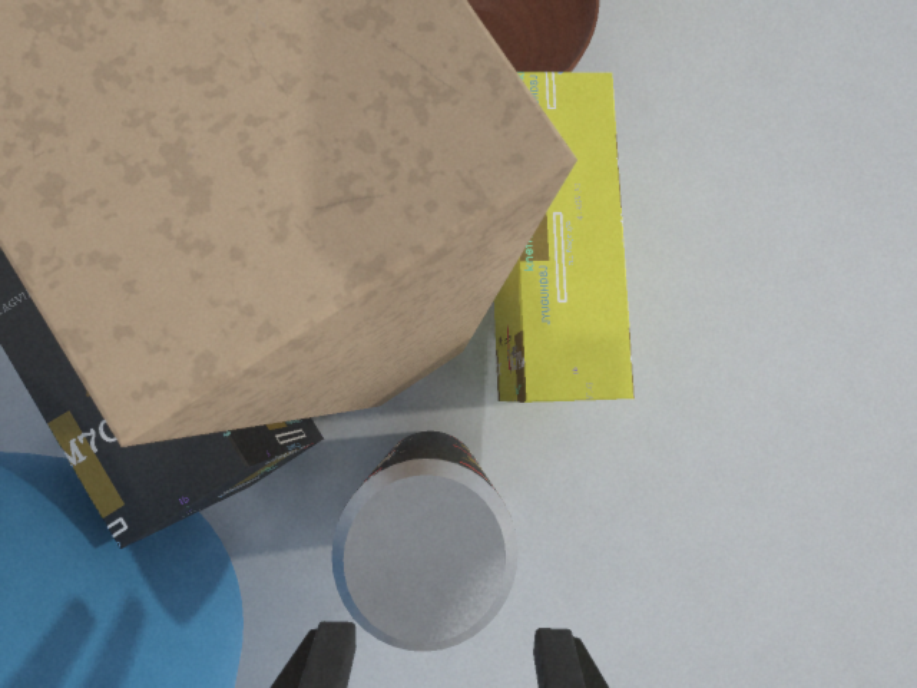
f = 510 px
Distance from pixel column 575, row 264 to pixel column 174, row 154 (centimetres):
17 cm
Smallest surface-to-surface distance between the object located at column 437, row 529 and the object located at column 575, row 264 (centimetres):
3 cm
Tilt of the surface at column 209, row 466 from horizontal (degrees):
0 degrees
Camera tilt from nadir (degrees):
6 degrees
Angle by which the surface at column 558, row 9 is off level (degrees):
48 degrees
